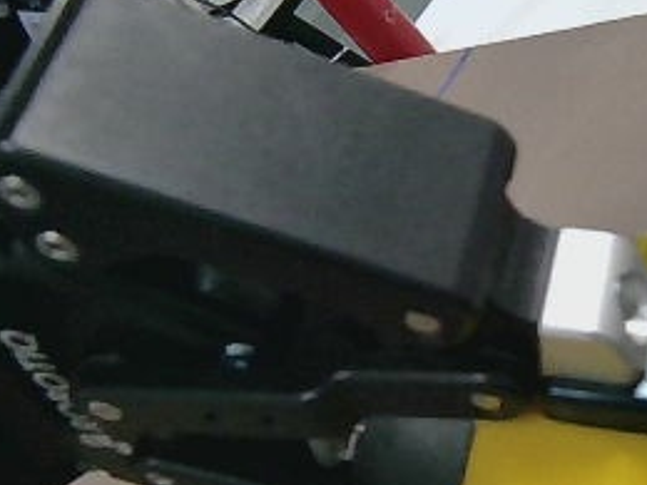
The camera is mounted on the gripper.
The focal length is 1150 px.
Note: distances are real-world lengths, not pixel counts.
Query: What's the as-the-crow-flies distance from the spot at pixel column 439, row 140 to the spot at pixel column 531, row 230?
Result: About 0.8 inches
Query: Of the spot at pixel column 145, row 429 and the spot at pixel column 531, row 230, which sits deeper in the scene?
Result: The spot at pixel column 145, row 429
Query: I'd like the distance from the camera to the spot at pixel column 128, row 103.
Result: About 6.2 inches
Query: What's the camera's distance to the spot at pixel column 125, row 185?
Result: About 6.0 inches
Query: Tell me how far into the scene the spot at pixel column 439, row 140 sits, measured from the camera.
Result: About 6.2 inches
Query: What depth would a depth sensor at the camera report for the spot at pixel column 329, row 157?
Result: About 6.2 inches
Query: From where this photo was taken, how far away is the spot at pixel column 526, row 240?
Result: About 6.4 inches
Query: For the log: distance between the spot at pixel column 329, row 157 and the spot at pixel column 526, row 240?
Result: About 1.2 inches
